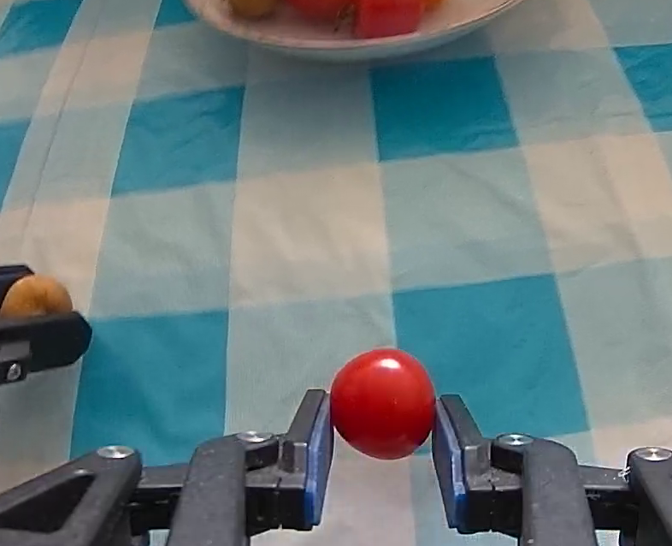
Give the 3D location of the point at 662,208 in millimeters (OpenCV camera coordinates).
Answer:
(120, -24, 212)

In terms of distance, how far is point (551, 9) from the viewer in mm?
280

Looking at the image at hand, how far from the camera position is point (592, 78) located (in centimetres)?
25.0

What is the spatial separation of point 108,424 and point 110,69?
0.186 meters

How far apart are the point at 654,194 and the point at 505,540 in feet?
0.447

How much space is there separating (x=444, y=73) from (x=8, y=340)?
20.3 centimetres

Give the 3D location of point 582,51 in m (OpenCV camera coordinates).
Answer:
(0.110, -0.100, 0.260)

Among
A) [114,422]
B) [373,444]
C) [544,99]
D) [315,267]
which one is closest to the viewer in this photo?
[373,444]

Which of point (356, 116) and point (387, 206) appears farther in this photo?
point (356, 116)

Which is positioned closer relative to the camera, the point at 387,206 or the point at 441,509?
the point at 441,509

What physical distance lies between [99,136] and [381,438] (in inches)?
8.18

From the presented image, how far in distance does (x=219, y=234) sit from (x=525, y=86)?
0.141m

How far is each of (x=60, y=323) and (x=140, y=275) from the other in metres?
0.054

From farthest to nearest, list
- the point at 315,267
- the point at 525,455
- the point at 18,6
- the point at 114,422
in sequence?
the point at 18,6
the point at 315,267
the point at 114,422
the point at 525,455

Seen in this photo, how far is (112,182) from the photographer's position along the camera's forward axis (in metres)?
0.259

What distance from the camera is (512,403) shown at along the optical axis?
187mm

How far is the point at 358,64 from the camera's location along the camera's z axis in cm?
27.6

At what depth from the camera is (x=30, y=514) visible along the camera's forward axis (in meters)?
0.073

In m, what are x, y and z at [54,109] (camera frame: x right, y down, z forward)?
(-0.142, -0.080, 0.289)

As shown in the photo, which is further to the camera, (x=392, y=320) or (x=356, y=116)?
(x=356, y=116)

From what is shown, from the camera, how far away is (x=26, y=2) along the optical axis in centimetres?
34.8

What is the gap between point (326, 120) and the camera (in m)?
0.261

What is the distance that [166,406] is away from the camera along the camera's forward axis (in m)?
0.204
